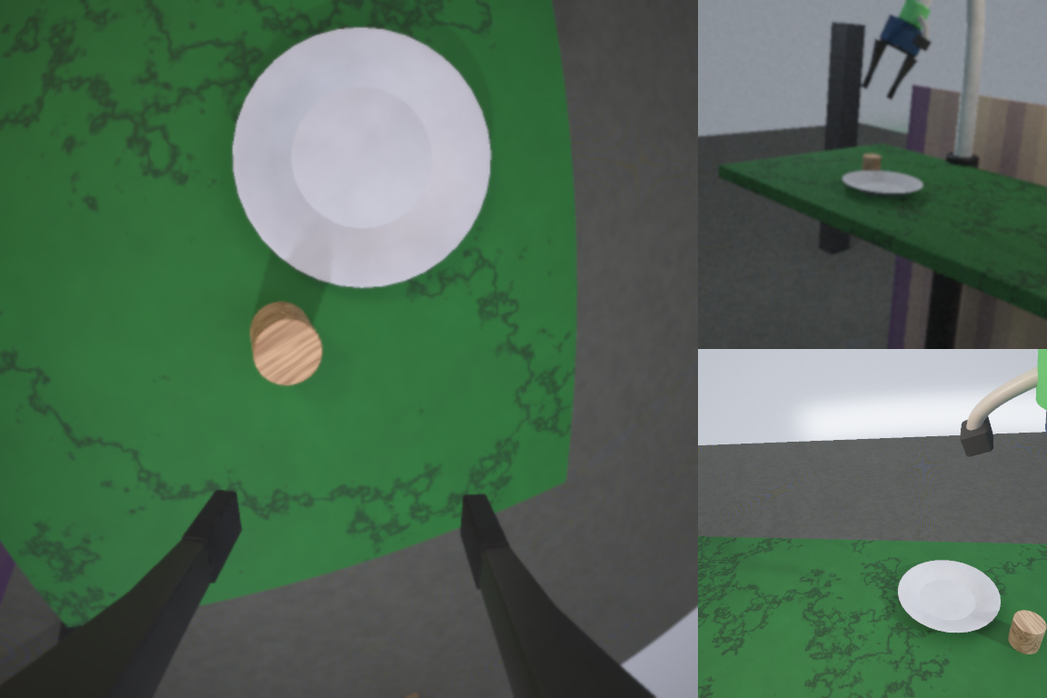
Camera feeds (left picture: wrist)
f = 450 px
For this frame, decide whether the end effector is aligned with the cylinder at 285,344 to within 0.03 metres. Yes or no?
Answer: No
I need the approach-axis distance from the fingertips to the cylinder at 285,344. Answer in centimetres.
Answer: About 13.4 centimetres
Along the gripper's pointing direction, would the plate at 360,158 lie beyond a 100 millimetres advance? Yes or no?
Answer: Yes
